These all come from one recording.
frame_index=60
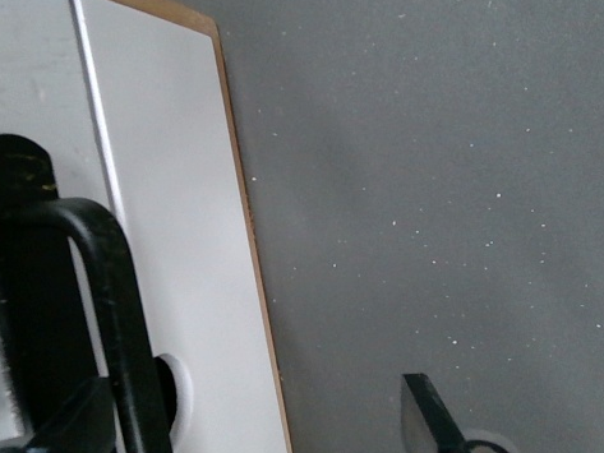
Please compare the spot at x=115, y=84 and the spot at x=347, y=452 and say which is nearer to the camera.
The spot at x=115, y=84

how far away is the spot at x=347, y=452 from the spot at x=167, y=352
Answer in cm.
16.1 cm

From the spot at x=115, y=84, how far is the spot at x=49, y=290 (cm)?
8.6 cm

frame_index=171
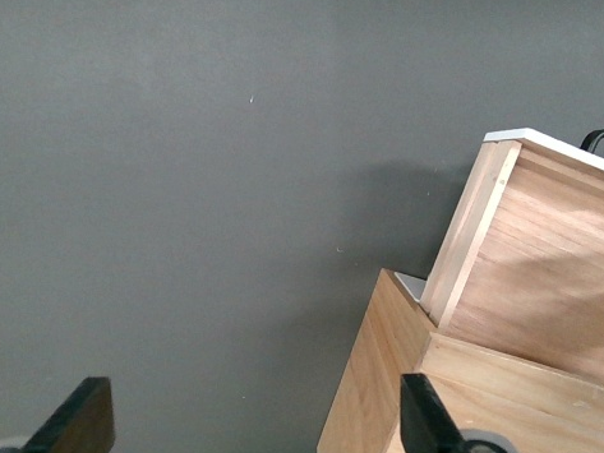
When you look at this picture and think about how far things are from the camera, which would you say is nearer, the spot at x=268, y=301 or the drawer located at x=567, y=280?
The drawer located at x=567, y=280

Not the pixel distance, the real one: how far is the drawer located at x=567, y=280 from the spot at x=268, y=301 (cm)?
32.8 cm

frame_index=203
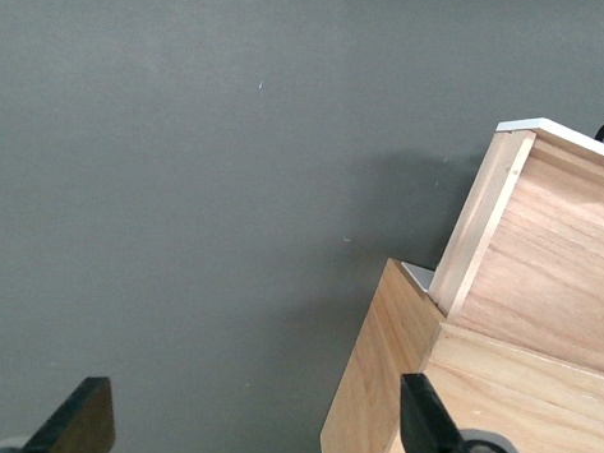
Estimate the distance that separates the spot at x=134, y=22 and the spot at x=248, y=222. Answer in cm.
25.8 cm

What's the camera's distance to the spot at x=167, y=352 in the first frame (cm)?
20.0 cm

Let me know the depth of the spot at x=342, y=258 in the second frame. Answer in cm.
60.5 cm

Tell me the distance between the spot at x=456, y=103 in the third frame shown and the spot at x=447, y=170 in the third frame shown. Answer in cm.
7.6 cm

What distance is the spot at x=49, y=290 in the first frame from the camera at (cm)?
14.8 cm

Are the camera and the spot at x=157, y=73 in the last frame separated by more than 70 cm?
No

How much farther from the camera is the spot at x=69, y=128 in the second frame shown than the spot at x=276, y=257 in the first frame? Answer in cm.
26.5 cm

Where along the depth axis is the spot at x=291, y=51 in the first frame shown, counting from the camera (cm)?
27.1 cm

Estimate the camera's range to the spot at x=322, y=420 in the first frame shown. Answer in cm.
30.8 cm

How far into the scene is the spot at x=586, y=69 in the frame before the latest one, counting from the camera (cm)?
56.9 cm

